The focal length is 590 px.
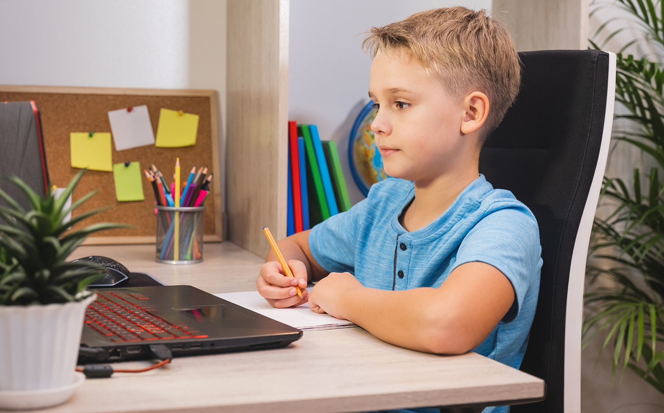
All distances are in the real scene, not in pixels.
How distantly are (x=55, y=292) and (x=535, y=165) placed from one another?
719mm

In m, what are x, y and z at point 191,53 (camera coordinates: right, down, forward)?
(-0.37, -0.40, 1.54)

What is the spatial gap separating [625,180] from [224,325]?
1495 mm

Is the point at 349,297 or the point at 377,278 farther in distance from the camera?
the point at 377,278

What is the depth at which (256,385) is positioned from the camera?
48cm

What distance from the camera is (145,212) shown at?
4.90 feet

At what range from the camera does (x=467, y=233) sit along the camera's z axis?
0.79 m

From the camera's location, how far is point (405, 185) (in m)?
1.03

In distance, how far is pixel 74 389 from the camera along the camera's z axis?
43 centimetres

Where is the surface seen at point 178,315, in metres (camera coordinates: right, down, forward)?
(-0.17, 0.12, 0.66)

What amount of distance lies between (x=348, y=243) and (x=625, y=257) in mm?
1067

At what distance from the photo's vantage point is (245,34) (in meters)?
1.39

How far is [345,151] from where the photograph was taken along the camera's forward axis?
1574 mm

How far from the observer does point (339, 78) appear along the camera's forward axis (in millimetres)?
1558

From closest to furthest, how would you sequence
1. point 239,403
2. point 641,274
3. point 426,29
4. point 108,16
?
point 239,403, point 426,29, point 108,16, point 641,274

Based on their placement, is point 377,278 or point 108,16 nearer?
point 377,278

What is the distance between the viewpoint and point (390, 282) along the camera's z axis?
911 mm

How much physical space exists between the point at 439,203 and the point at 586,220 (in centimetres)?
21

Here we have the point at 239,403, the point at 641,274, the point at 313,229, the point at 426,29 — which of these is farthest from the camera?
the point at 641,274

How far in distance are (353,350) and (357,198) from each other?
1012 millimetres

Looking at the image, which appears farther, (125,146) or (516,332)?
(125,146)

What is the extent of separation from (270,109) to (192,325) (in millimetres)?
724

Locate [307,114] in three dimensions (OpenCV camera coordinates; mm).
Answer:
(-63, -240, 1539)
